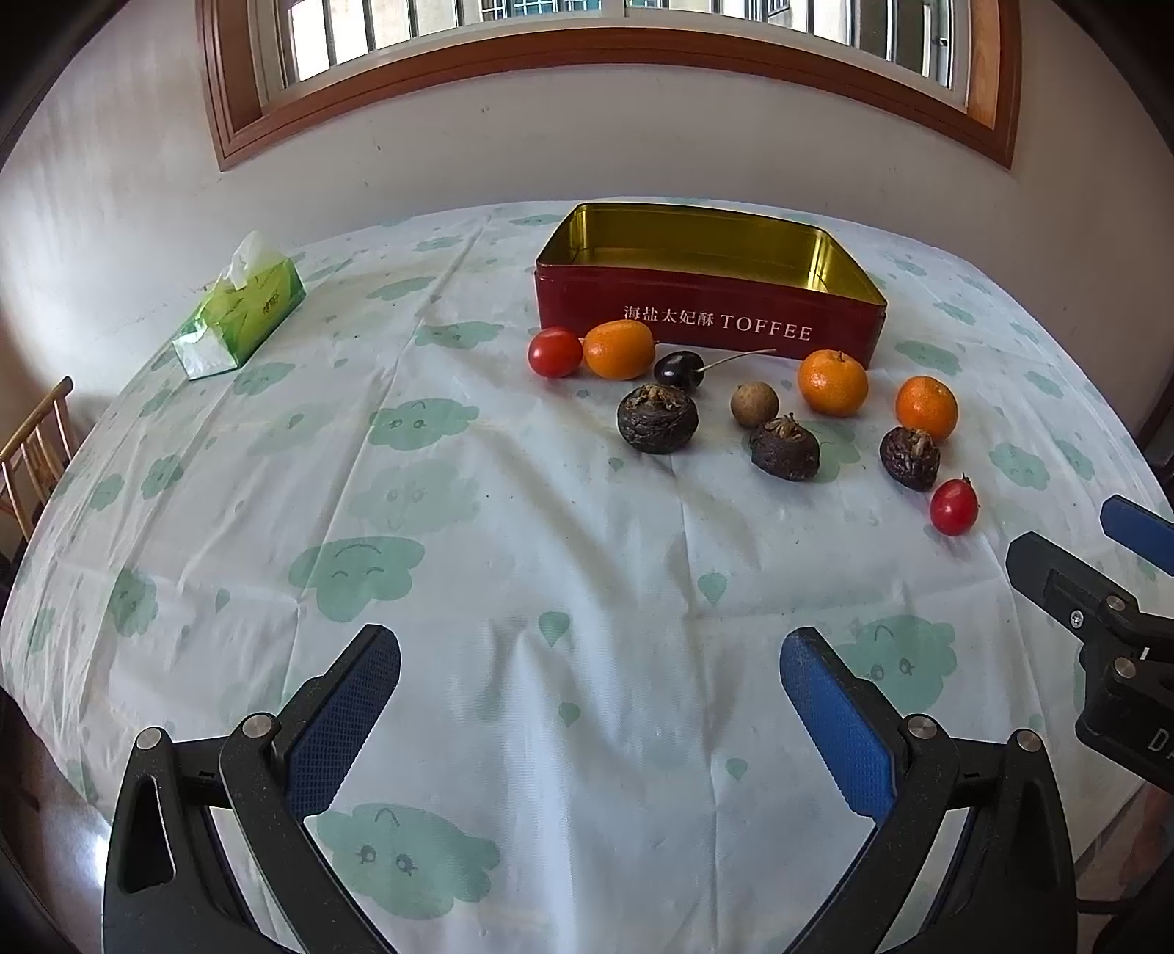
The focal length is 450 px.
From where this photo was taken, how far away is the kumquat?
0.233 metres
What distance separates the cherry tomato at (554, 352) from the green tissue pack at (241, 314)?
0.318 metres
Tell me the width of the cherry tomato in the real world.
0.031 metres
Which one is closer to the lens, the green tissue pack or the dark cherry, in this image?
the dark cherry
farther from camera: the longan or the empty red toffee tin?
the empty red toffee tin
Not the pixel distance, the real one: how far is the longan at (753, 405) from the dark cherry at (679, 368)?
0.045 metres
